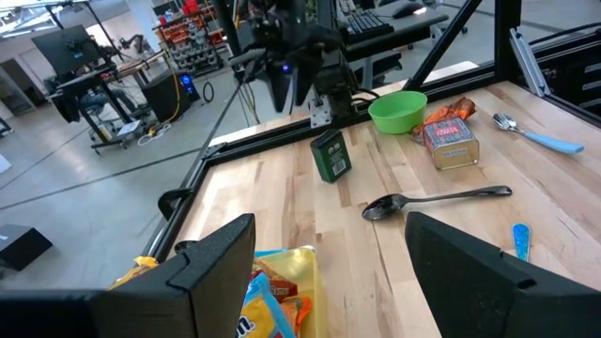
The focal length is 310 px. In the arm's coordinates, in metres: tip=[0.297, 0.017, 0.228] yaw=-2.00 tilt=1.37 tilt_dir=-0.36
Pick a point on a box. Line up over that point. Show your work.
Box: at (331, 154)
Where the gripper would land: below the image
Gap right in the image ~ -0.024 m
Gap up in the image ~ 0.388 m
Image right, in the arm's axes = (cos(yaw), sin(yaw)) = (cos(-2.00), sin(-2.00)) = (-0.416, -0.909)
Image up, in the arm's axes = (-sin(yaw), cos(yaw)) = (0.909, -0.416)
Move = gap right * image right + gap up * image up = -0.024 * (-0.416, -0.909) + 0.388 * (0.909, -0.416) = (0.363, -0.140) m
New position = tip + move = (0.297, 0.017) + (0.363, -0.140) = (0.660, -0.123) m
Length of the move = sqrt(0.363**2 + (-0.140)**2) = 0.389 m
Lined up before moving (within 0.02 m)? 0.389 >= 0.02, so no
